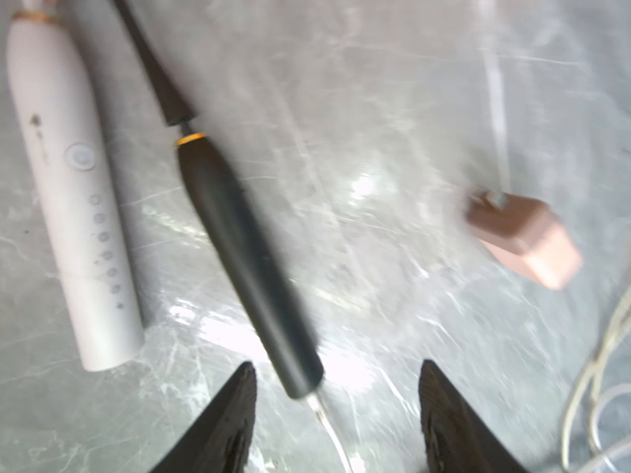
[INFO] sideways and up-down gripper shift to the white brush at column 70, row 195: left: 10.9 centimeters / up: 4.3 centimeters
[INFO] end effector approach distance the white brush at column 70, row 195: 4.4 centimeters
